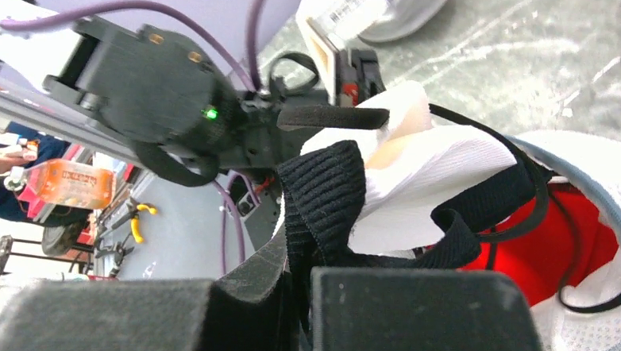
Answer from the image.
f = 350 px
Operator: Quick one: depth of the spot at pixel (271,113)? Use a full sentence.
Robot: In this image, the depth of the spot at pixel (271,113) is roughly 23.1 centimetres.
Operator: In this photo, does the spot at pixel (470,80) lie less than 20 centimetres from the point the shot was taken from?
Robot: No.
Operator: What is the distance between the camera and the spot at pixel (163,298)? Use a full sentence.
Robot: The camera depth at the spot at pixel (163,298) is 3.3 centimetres.
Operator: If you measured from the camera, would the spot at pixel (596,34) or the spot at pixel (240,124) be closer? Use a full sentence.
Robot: Of the two, the spot at pixel (596,34) and the spot at pixel (240,124), the one nearest the camera is the spot at pixel (240,124).
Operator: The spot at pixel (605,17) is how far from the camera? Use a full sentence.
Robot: From the viewpoint of this photo, the spot at pixel (605,17) is 31.4 centimetres away.
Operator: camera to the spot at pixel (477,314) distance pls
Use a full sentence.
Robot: From the viewpoint of this photo, the spot at pixel (477,314) is 3.1 centimetres away.
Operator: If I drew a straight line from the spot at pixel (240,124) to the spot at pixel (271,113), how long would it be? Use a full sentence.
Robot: Taking depth into account, the spot at pixel (240,124) and the spot at pixel (271,113) are 2.2 centimetres apart.
